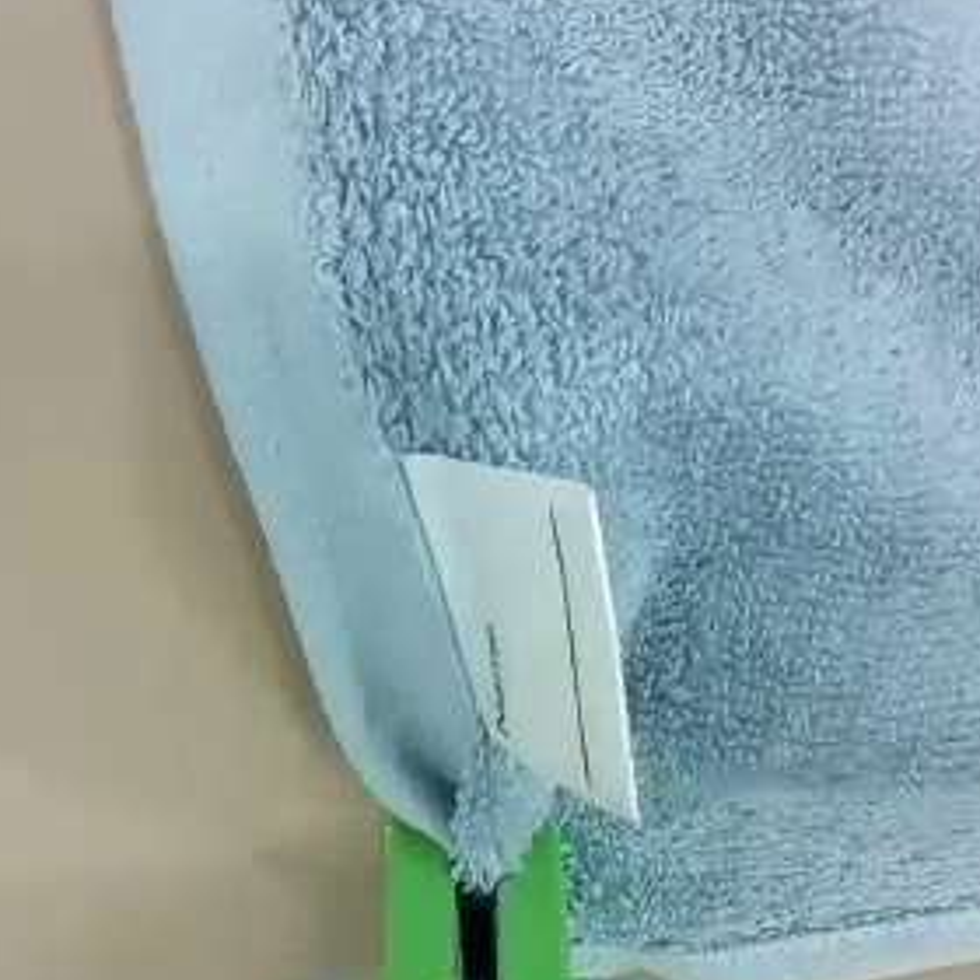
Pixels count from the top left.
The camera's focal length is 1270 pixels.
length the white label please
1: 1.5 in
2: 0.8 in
1

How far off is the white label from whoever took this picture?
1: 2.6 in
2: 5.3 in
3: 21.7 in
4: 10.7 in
2

